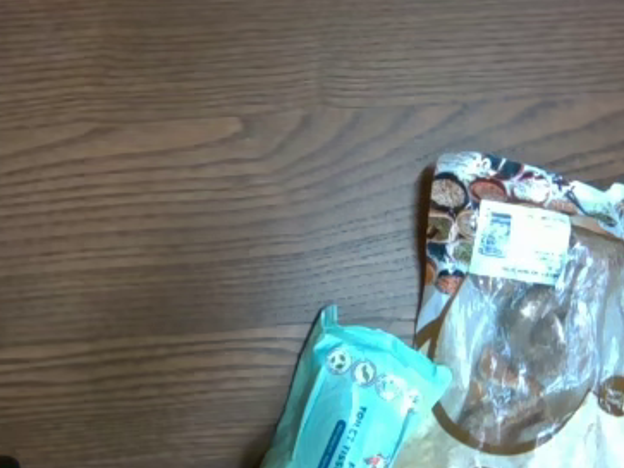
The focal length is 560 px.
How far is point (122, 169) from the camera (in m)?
0.320
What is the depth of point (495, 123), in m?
0.330
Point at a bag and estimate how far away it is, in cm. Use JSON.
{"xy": [367, 387], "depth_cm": 29.4}
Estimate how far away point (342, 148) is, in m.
0.326
